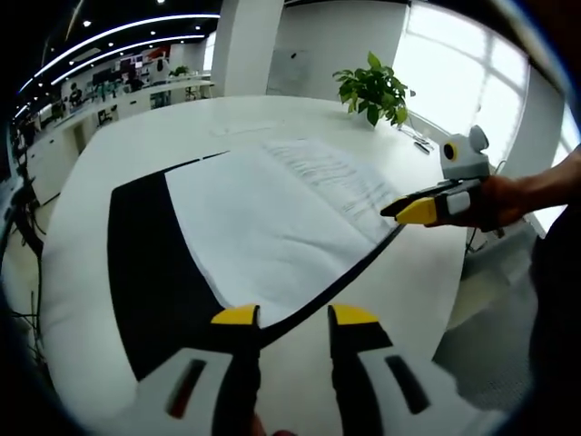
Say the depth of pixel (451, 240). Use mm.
About 285 mm.
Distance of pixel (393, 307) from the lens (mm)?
About 175 mm.
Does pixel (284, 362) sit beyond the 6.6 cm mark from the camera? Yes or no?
Yes.
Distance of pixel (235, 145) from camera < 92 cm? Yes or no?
Yes.
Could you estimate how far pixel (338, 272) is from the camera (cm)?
About 19.2 cm.
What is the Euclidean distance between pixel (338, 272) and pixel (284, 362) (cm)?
About 10.7 cm.
